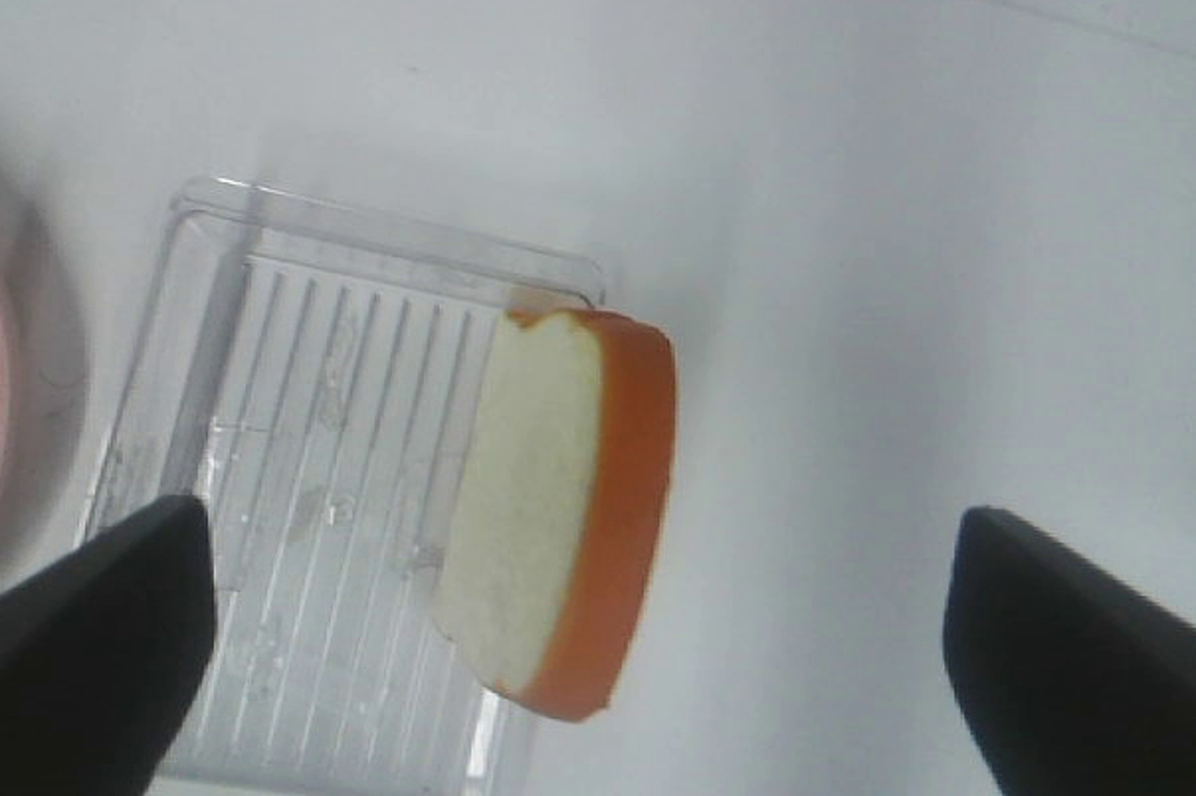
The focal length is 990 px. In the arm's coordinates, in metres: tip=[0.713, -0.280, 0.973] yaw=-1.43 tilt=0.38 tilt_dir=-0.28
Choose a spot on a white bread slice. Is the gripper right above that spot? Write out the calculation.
White bread slice: at (565, 476)
Where the gripper would land: (468, 395)
Gap right in the picture ~ 0.015 m
Gap up in the picture ~ -0.008 m
Picture right, in the arm's axes = (cos(yaw), sin(yaw)) = (cos(-1.43), sin(-1.43)) = (0.140, -0.990)
Picture up, in the arm's axes = (-sin(yaw), cos(yaw)) = (0.990, 0.140)
Move = gap right * picture right + gap up * picture up = 0.015 * (0.140, -0.990) + (-0.008) * (0.990, 0.140) = (-0.006, -0.016) m
Goal = tip + move = (0.713, -0.280) + (-0.006, -0.016) = (0.707, -0.296) m
Length of the move = sqrt((-0.006)**2 + (-0.016)**2) = 0.017 m
Lined up (within 0.02 m)? 0.017 < 0.02, so yes
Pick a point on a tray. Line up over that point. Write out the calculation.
Tray: at (315, 341)
Where the gripper would land: (468, 395)
Gap right in the picture ~ -0.053 m
Gap up in the picture ~ 0.019 m
Picture right, in the arm's axes = (cos(yaw), sin(yaw)) = (cos(-1.43), sin(-1.43)) = (0.140, -0.990)
Picture up, in the arm's axes = (-sin(yaw), cos(yaw)) = (0.990, 0.140)
Move = gap right * picture right + gap up * picture up = -0.053 * (0.140, -0.990) + 0.019 * (0.990, 0.140) = (0.011, 0.055) m
Goal = tip + move = (0.713, -0.280) + (0.011, 0.055) = (0.724, -0.225) m
Length of the move = sqrt(0.011**2 + 0.055**2) = 0.056 m
Lined up before the move (within 0.02 m)? 0.056 >= 0.02, so no
